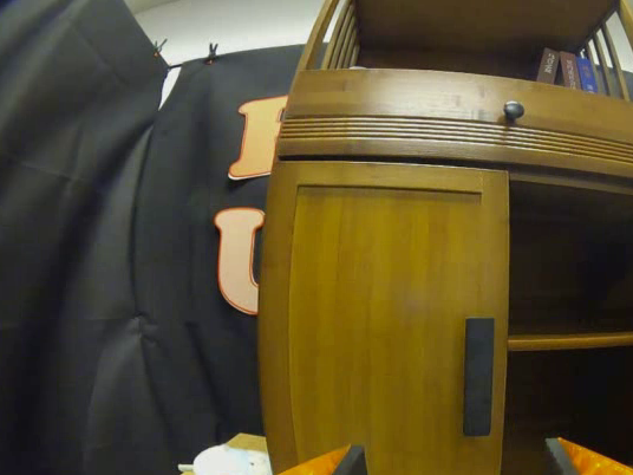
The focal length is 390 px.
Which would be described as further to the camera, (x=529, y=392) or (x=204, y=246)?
(x=204, y=246)

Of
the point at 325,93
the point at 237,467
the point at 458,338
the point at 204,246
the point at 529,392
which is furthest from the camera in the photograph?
the point at 204,246

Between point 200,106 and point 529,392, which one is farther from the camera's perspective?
point 200,106

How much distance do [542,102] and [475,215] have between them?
21.8 centimetres

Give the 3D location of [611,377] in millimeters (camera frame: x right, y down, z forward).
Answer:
(537, 301, 502)

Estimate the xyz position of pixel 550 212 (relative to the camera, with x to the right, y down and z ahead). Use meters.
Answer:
(0.414, -0.062, 0.583)

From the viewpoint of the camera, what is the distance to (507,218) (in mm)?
399

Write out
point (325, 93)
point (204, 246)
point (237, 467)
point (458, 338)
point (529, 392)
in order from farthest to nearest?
point (204, 246) → point (529, 392) → point (237, 467) → point (325, 93) → point (458, 338)

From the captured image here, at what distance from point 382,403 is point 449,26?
932mm

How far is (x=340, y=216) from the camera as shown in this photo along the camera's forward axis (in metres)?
0.44

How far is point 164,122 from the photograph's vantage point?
121.9 centimetres

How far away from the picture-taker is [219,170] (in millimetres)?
1136

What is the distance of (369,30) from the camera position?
2.816 ft

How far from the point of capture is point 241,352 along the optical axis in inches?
40.97

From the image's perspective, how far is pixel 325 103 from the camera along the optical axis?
48.1cm

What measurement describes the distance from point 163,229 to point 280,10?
3.595 feet

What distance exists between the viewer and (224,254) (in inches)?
42.06

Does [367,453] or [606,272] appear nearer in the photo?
[367,453]

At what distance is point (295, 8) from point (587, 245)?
1.49 m

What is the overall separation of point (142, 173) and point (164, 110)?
28.1 centimetres

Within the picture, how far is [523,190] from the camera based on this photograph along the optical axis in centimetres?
46.2

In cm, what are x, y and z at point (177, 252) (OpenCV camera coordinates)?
(-44.3, 3.9, 113.8)

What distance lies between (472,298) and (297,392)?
0.24m
